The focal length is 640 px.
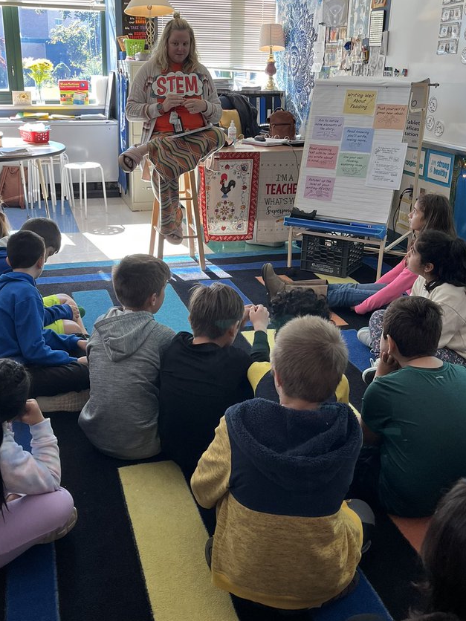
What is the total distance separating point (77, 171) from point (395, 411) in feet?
17.6

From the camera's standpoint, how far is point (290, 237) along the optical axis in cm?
440

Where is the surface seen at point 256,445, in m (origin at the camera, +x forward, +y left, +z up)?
(1.49, -0.05, -0.31)

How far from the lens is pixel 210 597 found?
181 cm

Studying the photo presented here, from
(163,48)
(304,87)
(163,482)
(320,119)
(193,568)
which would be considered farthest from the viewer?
(304,87)

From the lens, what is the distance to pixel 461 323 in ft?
9.25

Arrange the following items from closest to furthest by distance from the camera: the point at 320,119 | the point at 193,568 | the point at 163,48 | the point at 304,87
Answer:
the point at 193,568, the point at 163,48, the point at 320,119, the point at 304,87

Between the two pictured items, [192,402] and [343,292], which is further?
[343,292]

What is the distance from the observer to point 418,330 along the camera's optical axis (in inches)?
79.1

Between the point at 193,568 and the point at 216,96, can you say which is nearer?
the point at 193,568

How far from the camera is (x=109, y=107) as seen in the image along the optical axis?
6556 millimetres

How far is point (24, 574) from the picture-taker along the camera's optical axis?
6.09ft

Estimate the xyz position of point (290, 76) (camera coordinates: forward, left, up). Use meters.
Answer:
(6.58, -0.60, 2.42)

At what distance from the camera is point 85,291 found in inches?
156

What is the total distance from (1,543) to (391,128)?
3467 millimetres

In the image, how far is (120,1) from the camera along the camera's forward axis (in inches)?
231

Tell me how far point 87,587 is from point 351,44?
16.0ft

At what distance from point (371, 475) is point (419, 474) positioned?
194 mm

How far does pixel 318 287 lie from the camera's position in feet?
12.3

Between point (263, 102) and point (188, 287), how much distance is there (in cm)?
299

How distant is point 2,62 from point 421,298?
5.71m

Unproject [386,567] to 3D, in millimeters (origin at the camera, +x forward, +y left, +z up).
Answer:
(1948, -449, -755)

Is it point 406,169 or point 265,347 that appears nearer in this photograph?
point 265,347
